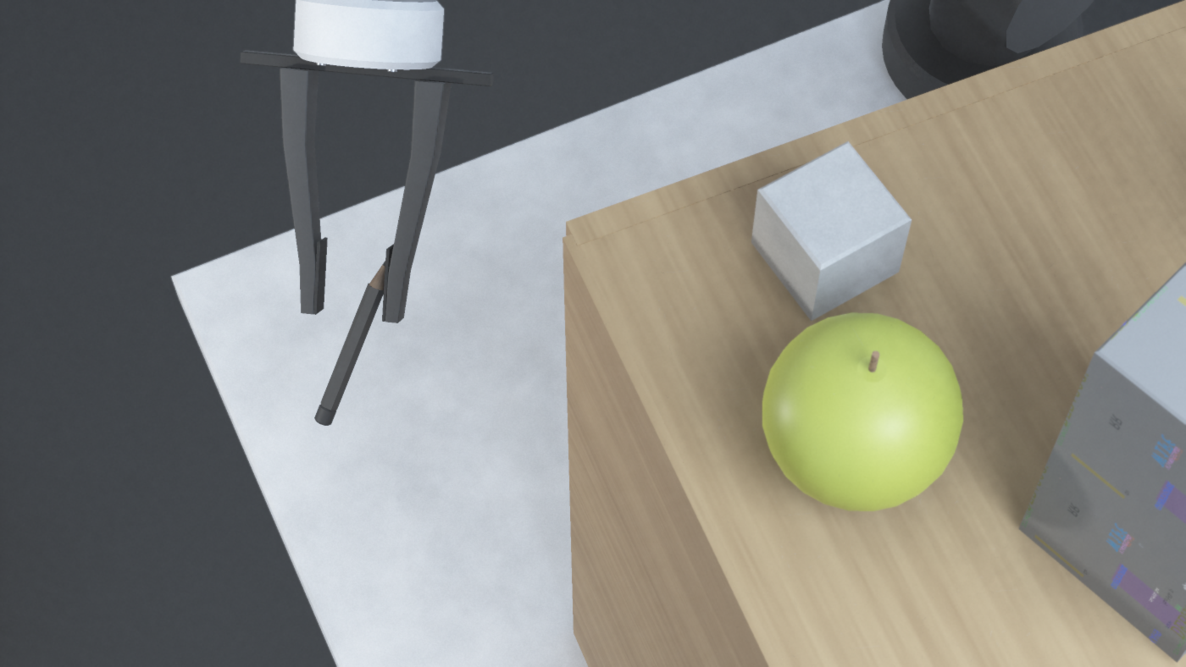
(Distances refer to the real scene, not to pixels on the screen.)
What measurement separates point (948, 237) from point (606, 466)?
17.1 centimetres

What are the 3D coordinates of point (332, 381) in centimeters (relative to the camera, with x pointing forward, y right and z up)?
(105.9, -12.7, -2.3)

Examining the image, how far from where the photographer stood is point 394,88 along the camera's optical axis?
2.169 m

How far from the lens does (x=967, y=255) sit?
0.779 m

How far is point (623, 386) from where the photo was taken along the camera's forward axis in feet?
2.535

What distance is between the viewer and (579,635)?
43.92 inches

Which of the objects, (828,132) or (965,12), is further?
(965,12)

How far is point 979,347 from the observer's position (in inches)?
29.95

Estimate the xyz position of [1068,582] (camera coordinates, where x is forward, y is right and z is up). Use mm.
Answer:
(718, 158, -83)

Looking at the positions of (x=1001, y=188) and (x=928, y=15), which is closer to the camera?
(x=1001, y=188)

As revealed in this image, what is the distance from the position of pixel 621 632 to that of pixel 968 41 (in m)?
0.457

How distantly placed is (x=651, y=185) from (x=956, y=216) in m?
0.494

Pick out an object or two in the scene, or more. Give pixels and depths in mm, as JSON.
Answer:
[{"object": "pencil", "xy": [351, 349], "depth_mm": 1054}]

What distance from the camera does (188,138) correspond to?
2141 mm

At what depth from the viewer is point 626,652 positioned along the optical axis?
985 mm

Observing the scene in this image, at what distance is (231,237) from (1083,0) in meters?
1.069

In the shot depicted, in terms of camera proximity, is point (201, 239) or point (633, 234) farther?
point (201, 239)

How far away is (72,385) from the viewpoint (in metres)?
2.010
